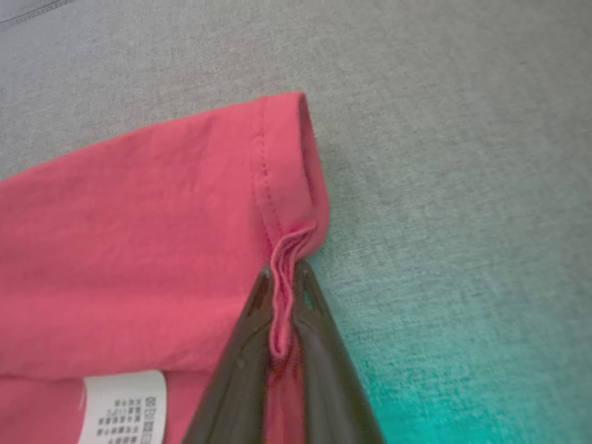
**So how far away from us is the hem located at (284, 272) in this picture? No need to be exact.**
0.09m.

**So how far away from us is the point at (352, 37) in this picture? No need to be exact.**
0.15m.

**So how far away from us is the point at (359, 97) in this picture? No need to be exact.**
0.13m.

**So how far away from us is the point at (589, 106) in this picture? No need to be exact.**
0.12m.

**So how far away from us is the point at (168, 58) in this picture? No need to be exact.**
0.16m.

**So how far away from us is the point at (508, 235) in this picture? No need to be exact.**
0.10m.

